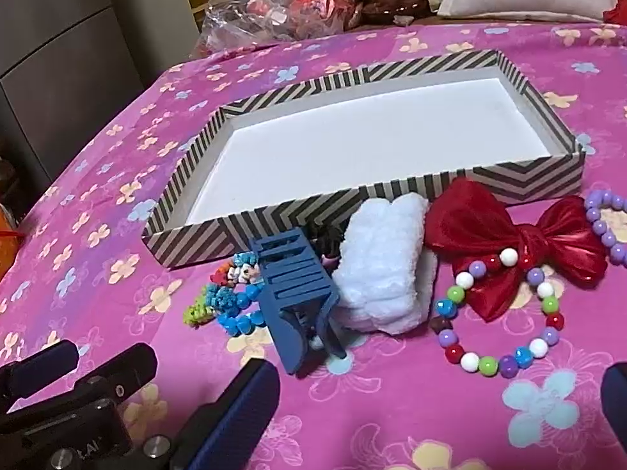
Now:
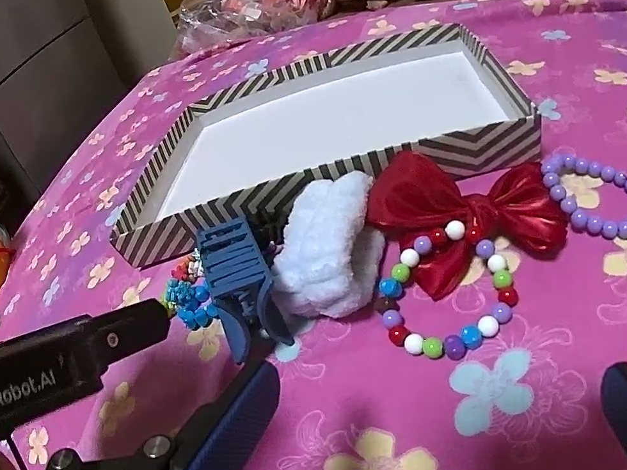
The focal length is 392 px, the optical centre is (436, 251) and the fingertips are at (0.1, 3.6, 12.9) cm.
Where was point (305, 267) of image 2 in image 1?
[369, 285]
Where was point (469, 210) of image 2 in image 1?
[521, 239]
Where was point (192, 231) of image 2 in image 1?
[234, 236]
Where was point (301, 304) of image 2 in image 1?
[361, 320]
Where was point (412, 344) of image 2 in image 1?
[469, 362]
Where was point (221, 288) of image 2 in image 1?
[286, 300]
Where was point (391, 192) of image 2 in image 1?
[447, 217]
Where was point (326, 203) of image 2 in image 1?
[385, 223]
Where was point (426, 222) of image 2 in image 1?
[482, 247]
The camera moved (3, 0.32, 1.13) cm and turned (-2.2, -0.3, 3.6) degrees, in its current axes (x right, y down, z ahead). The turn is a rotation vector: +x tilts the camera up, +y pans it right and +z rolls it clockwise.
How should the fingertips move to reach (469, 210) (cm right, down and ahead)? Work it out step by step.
Same point in image 1: (521, 239)
Lens distortion: small
Without the rotation = (521, 239) rotated by (2.2, 0.3, -3.6) degrees = (522, 218)
Disparity in x = 522 − 469 = 53 px
Pixels from centre = 522 − 436 = 86 px
Depth = (focal length × move right − pixels from centre × move ahead) / disparity = (392 × 3 − 86 × 1.13) / 53 = (1176 − 97.18) / 53 = 1078.82 / 53 = 20.4 cm
Right of the camera = (x − centre x) × depth / focal length = (469 − 436) × 20.4 / 392 = 1.7 cm
Down from the camera = (y − centre y) × depth / focal length = (210 − 251) × 20.4 / 392 = -2.1 cm
From the fingertips = (right, down, depth) − fingertips = (1.7, -2.1, 20.4) − (0.1, 3.6, 12.9) = (1.6, -5.7, 7.5) cm
Is that point where the fingertips would close? no
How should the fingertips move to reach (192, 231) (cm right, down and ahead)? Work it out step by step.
Same point in image 1: (234, 236)
Lens distortion: too large to triangulate
Estimated depth ≈ 23.6 cm
Right of the camera ≈ -17.1 cm
Down from the camera ≈ -1.4 cm
From the fingertips = (right, down, depth) − fingertips = (-17.1, -1.4, 23.6) − (0.1, 3.6, 12.9) = (-17.2, -5.0, 10.7) cm
Is that point where the fingertips would close? no
